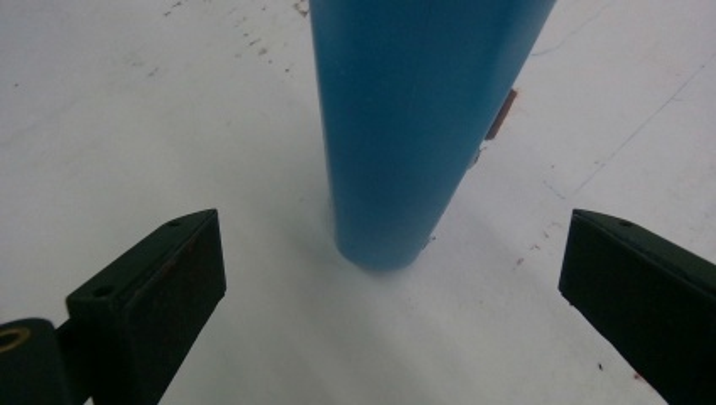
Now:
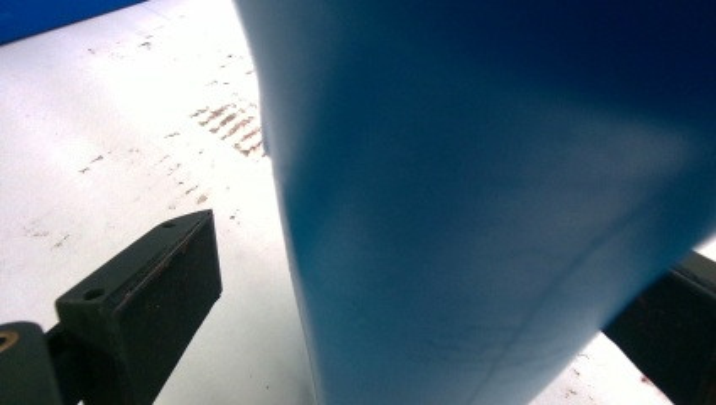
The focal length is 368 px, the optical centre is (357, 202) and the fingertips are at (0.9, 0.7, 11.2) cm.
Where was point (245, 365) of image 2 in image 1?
[286, 183]
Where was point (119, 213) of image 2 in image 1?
[196, 54]
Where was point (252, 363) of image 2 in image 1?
[291, 182]
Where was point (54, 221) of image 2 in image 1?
[147, 55]
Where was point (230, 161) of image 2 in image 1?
[289, 20]
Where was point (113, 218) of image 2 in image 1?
[192, 58]
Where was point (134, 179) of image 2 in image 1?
[207, 27]
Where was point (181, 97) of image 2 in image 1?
out of view
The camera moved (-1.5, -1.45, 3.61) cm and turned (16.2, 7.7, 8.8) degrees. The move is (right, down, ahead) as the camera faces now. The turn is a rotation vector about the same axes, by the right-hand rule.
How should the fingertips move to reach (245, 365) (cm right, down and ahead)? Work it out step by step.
Same point in image 1: (286, 183)
Lens distortion: small
Corrected for the turn = (286, 183) rotated by (-16.2, -7.7, -8.8) degrees = (236, 306)
Shift in y = 306 - 365 = -59 px
Pixels from centre = 306 - 202 = 104 px
Depth = (focal length · move down - pixels from centre · move ahead) / shift = (368 · (-1.45) - 104 · 3.61) / (-59) = (-533.6 - 375.44) / (-59) = -909.04 / (-59) = 15.4 cm
Right of the camera = (x - centre x) · depth / focal length = (245 - 357) · 15.4 / 368 = -4.7 cm
Down from the camera = (y - centre y) · depth / focal length = (365 - 202) · 15.4 / 368 = 6.8 cm
Offset = (right, down, depth) - fingertips = (-4.7, 6.8, 15.4) - (0.9, 0.7, 11.2) = (-5.6, 6.1, 4.2) cm
Is that point where the fingertips would close? no
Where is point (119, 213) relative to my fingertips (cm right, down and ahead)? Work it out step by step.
Same point in image 1: (196, 54)
Lens distortion: small
Corrected for the turn = (196, 54) rotated by (-16.2, -7.7, -8.8) degrees = (132, 188)
Shift in y = 188 - 213 = -25 px
Pixels from centre = 188 - 202 = -14 px
Depth = (focal length · move down - pixels from centre · move ahead) / shift = (368 · (-1.45) - (-14) · 3.61) / (-25) = (-533.6 - (-50.54)) / (-25) = -483.06 / (-25) = 19.3 cm
Right of the camera ≈ -12.6 cm
Down from the camera ≈ 0.6 cm
Offset = (right, down, depth) - fingertips = (-12.6, 0.6, 19.3) - (0.9, 0.7, 11.2) = (-13.5, -0.1, 8.1) cm
Is that point where the fingertips would close? no
